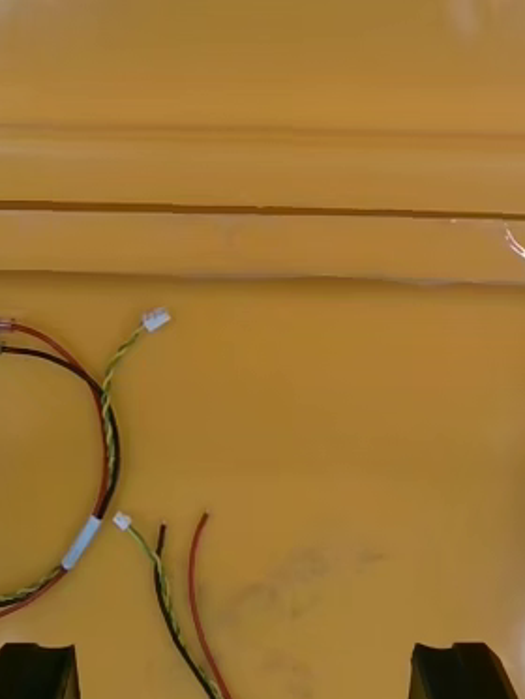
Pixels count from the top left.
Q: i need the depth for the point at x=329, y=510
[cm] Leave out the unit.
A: 27.1
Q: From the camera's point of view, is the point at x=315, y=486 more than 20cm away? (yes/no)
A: Yes.
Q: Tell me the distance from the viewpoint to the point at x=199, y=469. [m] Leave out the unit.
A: 0.266
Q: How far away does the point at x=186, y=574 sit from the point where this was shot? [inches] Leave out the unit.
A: 10.9
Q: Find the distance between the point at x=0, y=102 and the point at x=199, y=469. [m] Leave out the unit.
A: 0.141
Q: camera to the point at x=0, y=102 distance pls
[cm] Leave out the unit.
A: 23.3
